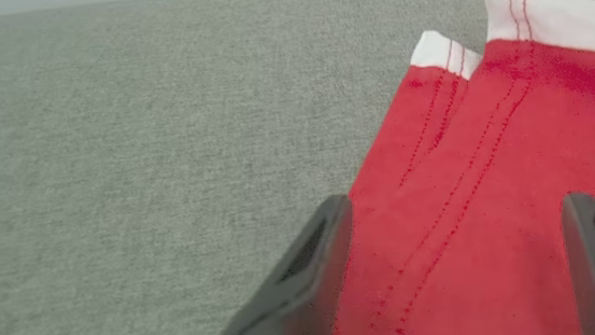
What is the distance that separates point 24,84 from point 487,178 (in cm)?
18.4

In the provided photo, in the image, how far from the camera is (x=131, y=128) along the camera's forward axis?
0.201 m

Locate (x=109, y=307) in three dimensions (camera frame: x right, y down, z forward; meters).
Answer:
(-0.047, 0.036, 0.148)

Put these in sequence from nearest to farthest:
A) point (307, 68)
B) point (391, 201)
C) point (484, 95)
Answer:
point (391, 201)
point (484, 95)
point (307, 68)

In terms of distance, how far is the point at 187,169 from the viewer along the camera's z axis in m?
0.180

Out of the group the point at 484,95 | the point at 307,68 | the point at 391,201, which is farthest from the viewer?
the point at 307,68

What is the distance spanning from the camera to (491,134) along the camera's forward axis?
0.153m

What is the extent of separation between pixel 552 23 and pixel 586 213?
107mm

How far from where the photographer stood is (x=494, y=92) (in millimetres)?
167

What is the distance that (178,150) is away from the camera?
0.188 metres

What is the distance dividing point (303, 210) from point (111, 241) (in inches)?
2.11

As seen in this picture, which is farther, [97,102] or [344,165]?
[97,102]

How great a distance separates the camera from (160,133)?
0.197 m

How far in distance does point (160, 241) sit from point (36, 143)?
0.236 ft

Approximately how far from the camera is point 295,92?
0.200 metres

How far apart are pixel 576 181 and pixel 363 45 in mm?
112

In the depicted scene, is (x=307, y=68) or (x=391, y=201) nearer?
(x=391, y=201)

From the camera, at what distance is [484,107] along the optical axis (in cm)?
16.3

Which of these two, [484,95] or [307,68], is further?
[307,68]

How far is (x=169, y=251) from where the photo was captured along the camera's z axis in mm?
157

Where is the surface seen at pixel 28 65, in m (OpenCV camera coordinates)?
(-0.104, -0.040, 0.245)

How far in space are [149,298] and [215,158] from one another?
52 millimetres

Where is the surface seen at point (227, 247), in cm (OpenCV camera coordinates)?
(-1.8, 2.2, 15.4)
